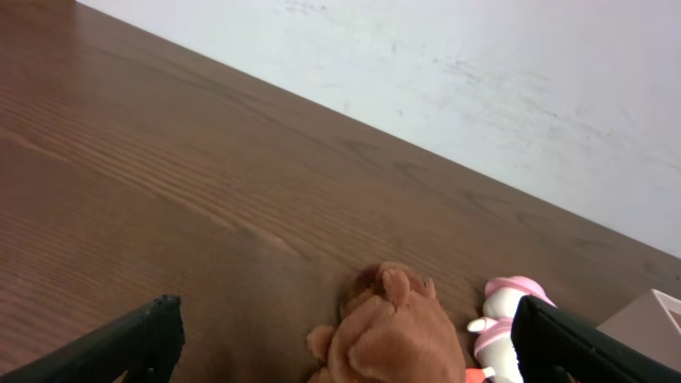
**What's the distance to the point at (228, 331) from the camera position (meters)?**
0.238 m

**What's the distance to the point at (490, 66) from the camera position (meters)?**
0.521 m

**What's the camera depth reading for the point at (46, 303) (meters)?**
0.211 m

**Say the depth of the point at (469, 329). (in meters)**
0.292 m

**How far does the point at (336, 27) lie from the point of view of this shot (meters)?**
0.530 m

